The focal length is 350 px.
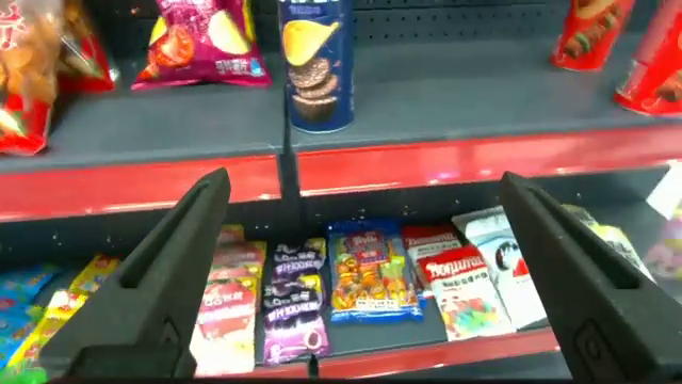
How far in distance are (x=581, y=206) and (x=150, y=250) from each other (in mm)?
1030

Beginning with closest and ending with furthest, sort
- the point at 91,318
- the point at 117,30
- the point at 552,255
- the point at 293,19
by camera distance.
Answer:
the point at 91,318, the point at 552,255, the point at 293,19, the point at 117,30

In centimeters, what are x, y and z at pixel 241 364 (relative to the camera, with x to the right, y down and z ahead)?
(-16.4, 26.9, 56.6)

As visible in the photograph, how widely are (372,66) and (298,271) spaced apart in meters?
0.411

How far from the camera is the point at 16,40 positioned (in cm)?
33.4

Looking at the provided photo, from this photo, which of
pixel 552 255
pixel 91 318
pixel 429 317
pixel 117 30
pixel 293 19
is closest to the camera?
pixel 91 318

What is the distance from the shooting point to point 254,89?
422 millimetres

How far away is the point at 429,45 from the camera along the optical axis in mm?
553

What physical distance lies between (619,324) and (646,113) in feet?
1.285

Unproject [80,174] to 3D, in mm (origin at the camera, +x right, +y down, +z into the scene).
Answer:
(-224, -22, 295)

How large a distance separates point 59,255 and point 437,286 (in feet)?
2.551

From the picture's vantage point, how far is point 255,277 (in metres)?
0.663

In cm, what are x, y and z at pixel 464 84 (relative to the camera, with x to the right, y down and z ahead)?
(14.7, -13.8, 41.6)

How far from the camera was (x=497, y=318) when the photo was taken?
61.4 centimetres

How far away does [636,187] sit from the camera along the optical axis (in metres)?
0.870

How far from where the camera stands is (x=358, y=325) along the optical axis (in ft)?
2.011

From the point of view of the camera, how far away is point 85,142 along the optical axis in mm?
325

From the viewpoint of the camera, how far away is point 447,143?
0.315 meters

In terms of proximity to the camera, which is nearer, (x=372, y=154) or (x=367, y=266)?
(x=372, y=154)

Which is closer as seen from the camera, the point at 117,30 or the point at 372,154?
the point at 372,154

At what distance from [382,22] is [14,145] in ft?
1.571

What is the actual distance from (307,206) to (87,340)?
0.673 meters

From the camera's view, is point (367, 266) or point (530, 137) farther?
point (367, 266)
